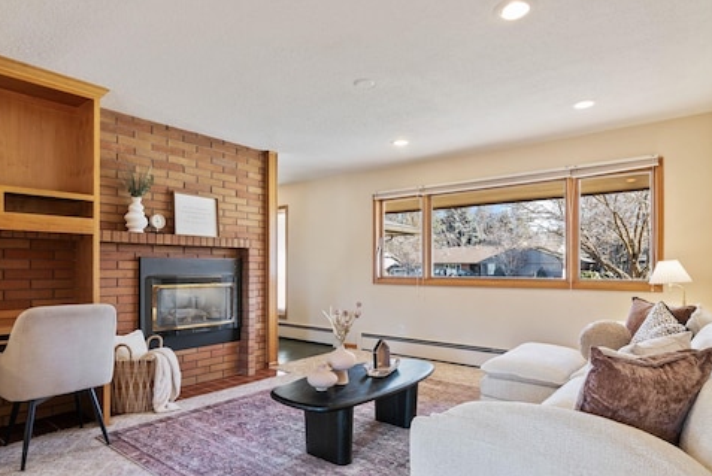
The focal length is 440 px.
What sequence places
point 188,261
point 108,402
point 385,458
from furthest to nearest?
point 188,261
point 108,402
point 385,458

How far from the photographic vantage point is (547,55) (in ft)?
8.91

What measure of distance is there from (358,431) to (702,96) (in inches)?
138

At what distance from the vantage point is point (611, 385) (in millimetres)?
1275

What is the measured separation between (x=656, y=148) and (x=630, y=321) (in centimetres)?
169

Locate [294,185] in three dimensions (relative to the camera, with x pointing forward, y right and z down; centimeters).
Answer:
(669, -93, -77)

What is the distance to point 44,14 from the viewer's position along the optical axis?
7.26ft

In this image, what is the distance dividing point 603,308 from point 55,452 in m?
4.47

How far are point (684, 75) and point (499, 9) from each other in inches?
66.2

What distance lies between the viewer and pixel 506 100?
3427mm

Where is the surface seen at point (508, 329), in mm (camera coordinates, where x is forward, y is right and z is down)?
(4620, 1600, 972)

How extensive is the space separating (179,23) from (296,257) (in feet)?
14.9

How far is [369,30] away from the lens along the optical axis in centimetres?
242

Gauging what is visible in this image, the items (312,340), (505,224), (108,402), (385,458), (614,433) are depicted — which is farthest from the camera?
(312,340)

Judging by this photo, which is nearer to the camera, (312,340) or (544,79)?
(544,79)

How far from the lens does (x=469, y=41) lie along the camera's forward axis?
253 cm

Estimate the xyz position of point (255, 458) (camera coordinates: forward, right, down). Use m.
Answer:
(2.47, -0.59, 1.30)

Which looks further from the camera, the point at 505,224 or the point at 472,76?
the point at 505,224

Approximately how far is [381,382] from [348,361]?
0.88ft

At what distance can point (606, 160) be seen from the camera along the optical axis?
420cm

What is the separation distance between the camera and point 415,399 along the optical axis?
3028 millimetres

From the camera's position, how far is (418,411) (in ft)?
10.9

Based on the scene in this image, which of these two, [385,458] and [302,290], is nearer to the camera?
[385,458]
